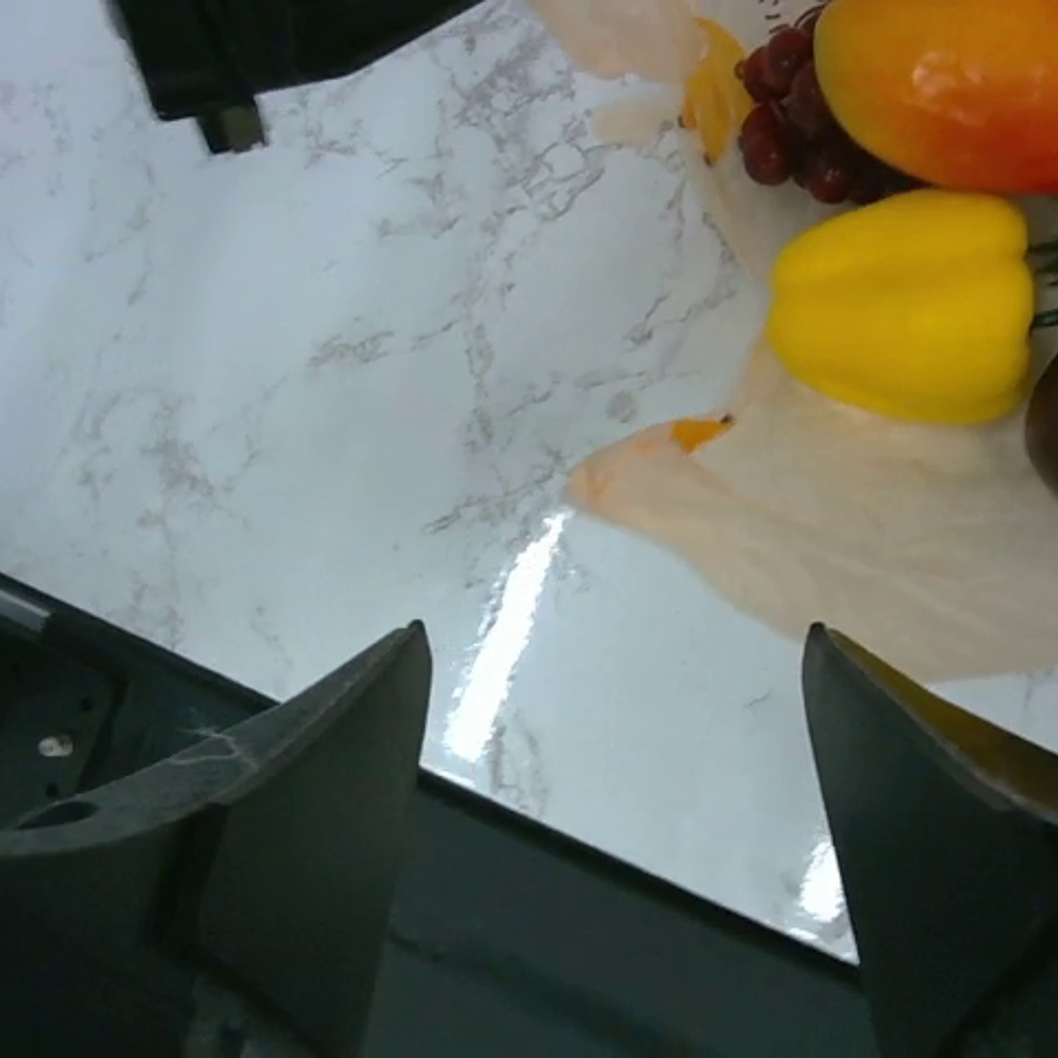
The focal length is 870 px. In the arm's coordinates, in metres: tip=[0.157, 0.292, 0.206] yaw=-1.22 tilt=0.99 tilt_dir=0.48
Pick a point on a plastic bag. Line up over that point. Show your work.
Plastic bag: pixel (915, 538)
Going straight down, the gripper lands at: (710, 636)
Gap right in the picture ~ 0.080 m
Gap up in the picture ~ 0.037 m
Picture right, in the arm's axes = (cos(yaw), sin(yaw)) = (cos(-1.22), sin(-1.22)) = (0.344, -0.939)
Picture up, in the arm's axes = (-sin(yaw), cos(yaw)) = (0.939, 0.344)
Move = gap right * picture right + gap up * picture up = 0.080 * (0.344, -0.939) + 0.037 * (0.939, 0.344) = (0.062, -0.062) m
Goal = tip + move = (0.157, 0.292) + (0.062, -0.062) = (0.219, 0.230) m
Distance to move = sqrt(0.062**2 + (-0.062)**2) = 0.088 m
Lined up before the move (within 0.02 m)? 0.088 >= 0.02, so no
